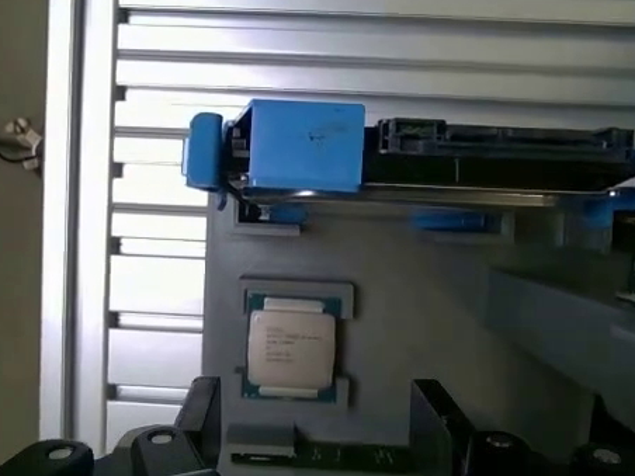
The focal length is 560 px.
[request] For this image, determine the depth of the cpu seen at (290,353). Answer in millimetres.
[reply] 264
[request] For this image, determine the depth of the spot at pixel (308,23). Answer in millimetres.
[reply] 279
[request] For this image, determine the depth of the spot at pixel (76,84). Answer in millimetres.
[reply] 274
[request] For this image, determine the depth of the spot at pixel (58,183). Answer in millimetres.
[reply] 272
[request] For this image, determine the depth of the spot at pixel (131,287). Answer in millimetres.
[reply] 280
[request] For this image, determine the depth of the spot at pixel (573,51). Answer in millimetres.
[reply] 285
